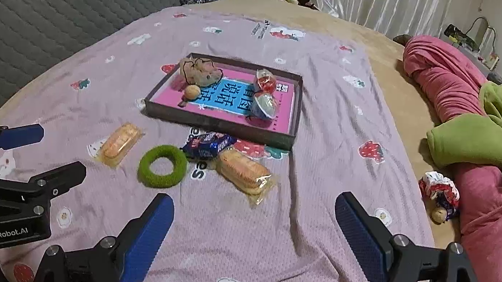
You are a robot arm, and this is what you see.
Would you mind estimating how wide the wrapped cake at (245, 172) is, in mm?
approx. 45 millimeters
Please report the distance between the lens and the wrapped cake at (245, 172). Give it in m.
approx. 0.306 meters
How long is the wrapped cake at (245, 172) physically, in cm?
approx. 9.2 centimeters
